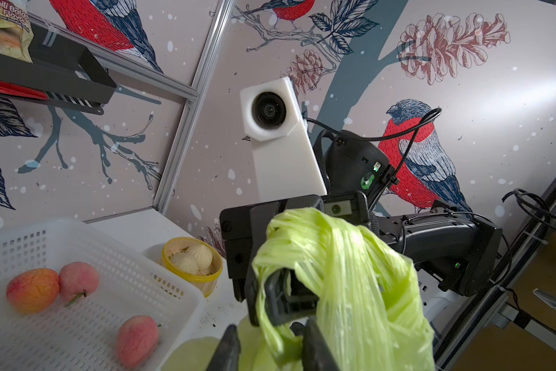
### I want to know the distance between the gripper fingertips and the yellow-green bag near (376, 331). A rough figure will do.
42 millimeters

